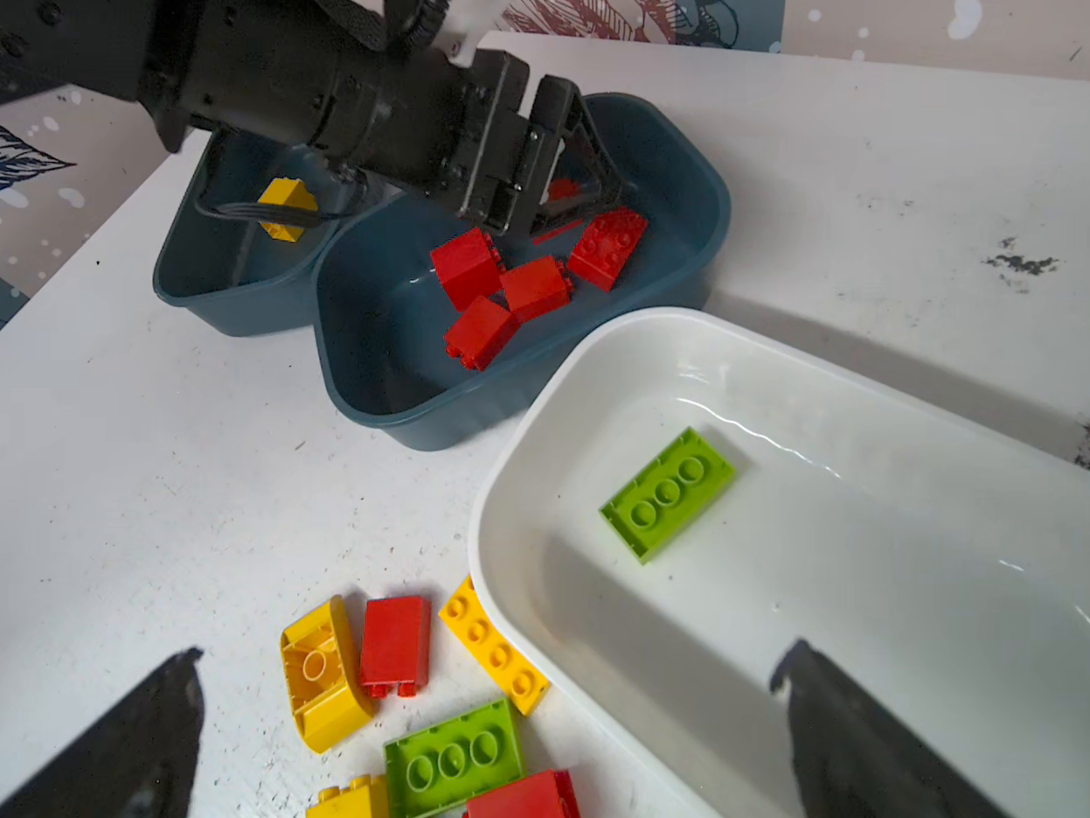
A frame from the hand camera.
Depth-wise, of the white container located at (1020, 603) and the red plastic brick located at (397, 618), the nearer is the white container.
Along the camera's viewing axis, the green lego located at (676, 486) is 293mm out.
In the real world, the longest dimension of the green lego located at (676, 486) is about 63mm.
